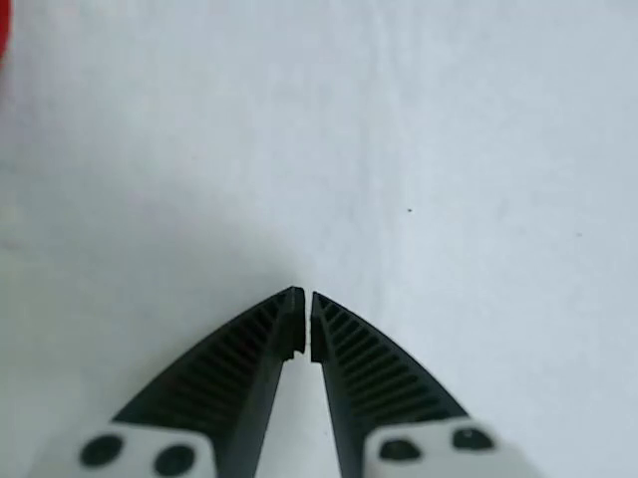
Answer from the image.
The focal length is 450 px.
Say whether the surface at x=87, y=86 is located less than 0.25 m from the camera that shot this. Return a boolean.
Answer:
true
Less than 0.2 m from the camera: is that where the surface at x=338, y=339 is? Return a boolean.
Answer:
true
Work out how far the surface at x=383, y=261 is from the surface at x=408, y=171. Report lengths in metres. Digits only.
Answer:
0.026
What's the z-distance of the surface at x=113, y=22 from the camera (metres)? Digits only.
Answer:
0.113
What is the depth value of the surface at x=408, y=171 (metres)? Digits only.
Answer:
0.126
Please compute the straight-line distance between the surface at x=87, y=86 and the surface at x=365, y=60. Report lengths in metres. Digits only.
Answer:
0.072
Tell me the distance between the camera and the surface at x=99, y=360. Report lengths in metres. Digits only.
Answer:
0.119
